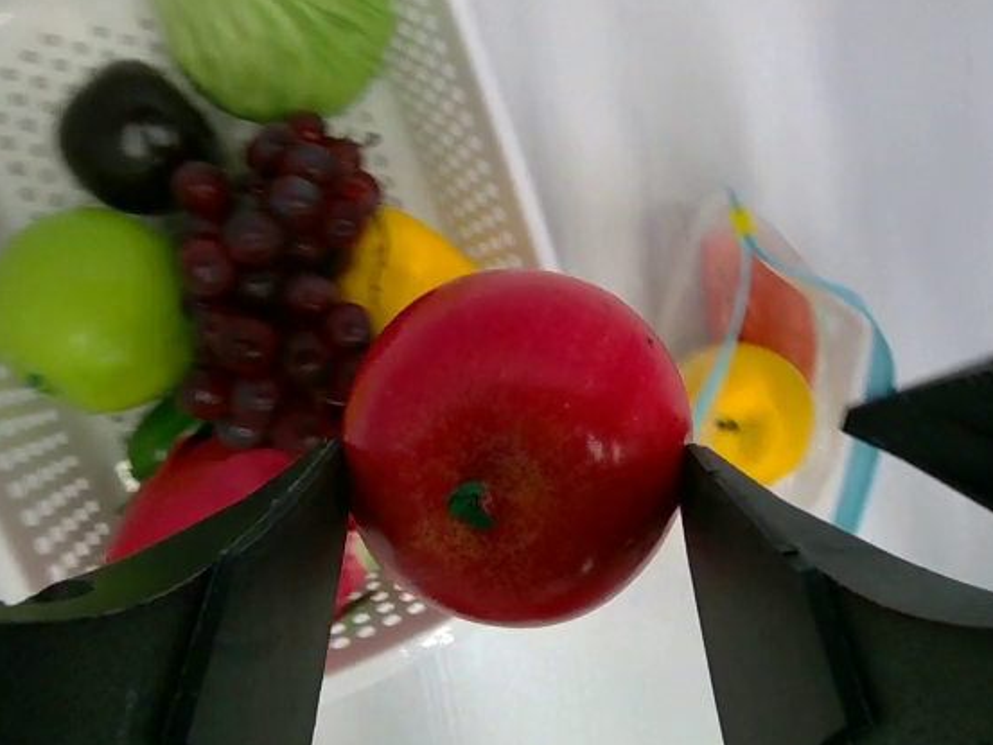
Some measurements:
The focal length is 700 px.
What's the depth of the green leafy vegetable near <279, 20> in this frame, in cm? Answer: approx. 28.0cm
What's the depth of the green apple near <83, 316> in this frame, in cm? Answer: approx. 25.7cm
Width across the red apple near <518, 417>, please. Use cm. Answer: approx. 6.3cm
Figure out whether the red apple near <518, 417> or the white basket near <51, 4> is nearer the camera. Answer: the red apple
